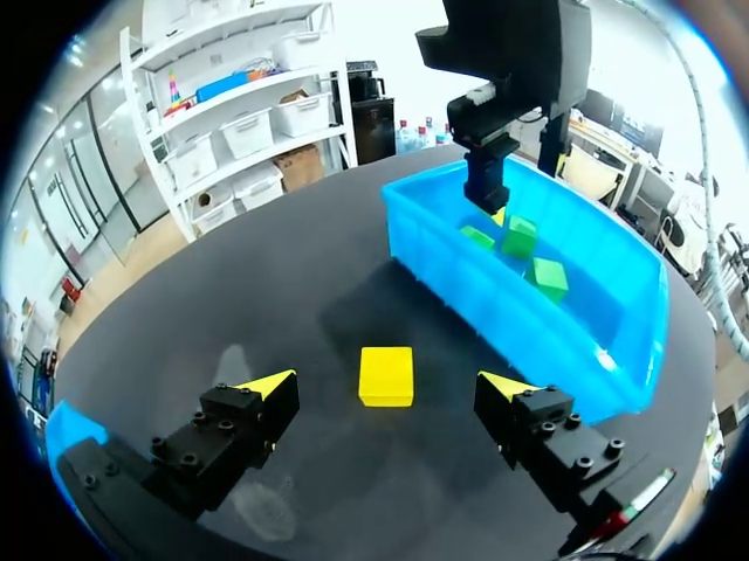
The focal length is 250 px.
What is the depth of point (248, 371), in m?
0.16
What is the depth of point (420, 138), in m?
1.41
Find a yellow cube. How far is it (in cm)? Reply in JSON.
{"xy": [387, 378], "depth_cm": 13.1}
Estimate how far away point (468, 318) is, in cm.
17.3
